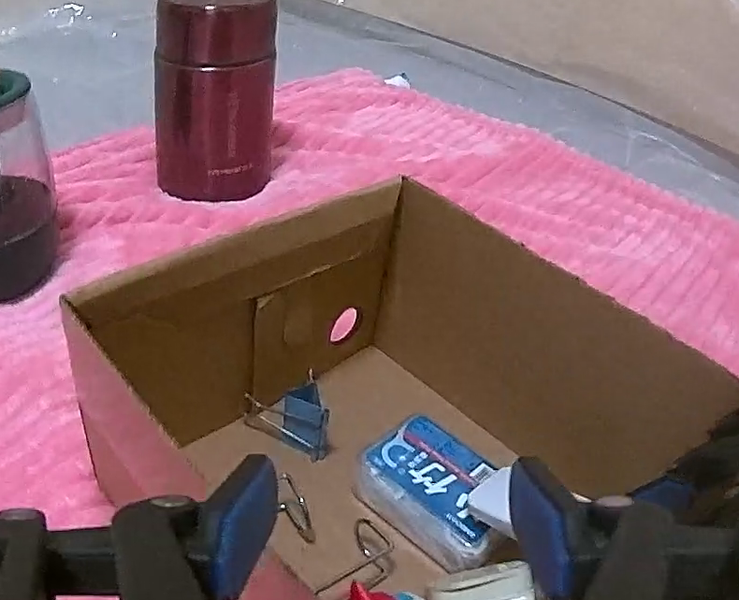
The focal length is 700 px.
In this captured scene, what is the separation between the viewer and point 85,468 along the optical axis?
34.4 centimetres

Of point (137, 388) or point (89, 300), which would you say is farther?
point (137, 388)

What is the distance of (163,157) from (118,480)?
0.387 m

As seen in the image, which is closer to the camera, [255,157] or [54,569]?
[54,569]

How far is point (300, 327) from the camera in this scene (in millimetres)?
387

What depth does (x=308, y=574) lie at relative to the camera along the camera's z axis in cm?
32.1

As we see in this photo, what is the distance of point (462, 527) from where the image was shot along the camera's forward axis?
1.052 feet

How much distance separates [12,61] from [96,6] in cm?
29.0

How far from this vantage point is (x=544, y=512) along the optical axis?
11.5 cm

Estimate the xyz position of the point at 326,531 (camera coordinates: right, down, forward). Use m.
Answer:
(-0.023, 0.118, 0.343)

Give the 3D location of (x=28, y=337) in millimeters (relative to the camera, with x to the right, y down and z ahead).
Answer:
(-230, 25, 431)

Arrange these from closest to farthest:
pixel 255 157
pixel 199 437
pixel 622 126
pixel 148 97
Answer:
1. pixel 199 437
2. pixel 255 157
3. pixel 148 97
4. pixel 622 126

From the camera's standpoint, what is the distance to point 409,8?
112.8 centimetres

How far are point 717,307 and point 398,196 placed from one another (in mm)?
339

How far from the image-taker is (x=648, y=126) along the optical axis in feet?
2.938

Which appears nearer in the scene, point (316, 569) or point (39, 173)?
point (316, 569)

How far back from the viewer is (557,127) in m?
0.860

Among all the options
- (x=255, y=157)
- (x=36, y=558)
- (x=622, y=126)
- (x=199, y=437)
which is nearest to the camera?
(x=36, y=558)

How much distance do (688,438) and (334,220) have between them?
0.212m

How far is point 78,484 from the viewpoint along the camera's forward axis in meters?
0.336

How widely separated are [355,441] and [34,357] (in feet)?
0.702

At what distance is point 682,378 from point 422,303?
16.5 centimetres

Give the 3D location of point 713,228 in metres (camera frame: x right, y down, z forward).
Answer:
(0.356, -0.075, 0.663)
